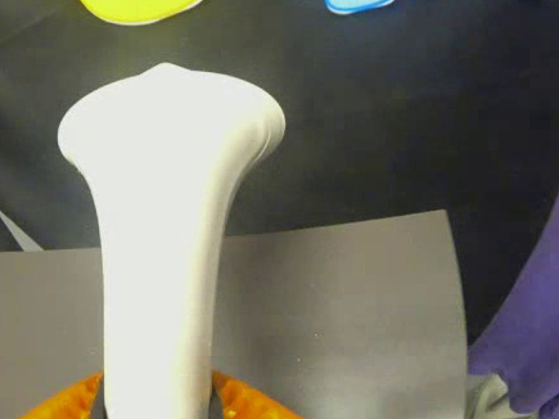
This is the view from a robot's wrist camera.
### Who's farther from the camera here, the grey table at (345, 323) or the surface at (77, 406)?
grey table at (345, 323)

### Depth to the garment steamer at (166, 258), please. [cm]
11.5

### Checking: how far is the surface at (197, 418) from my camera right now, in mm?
106

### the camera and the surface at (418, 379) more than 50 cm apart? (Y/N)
N.

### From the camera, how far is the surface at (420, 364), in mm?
213

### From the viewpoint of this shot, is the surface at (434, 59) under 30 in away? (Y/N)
Y.

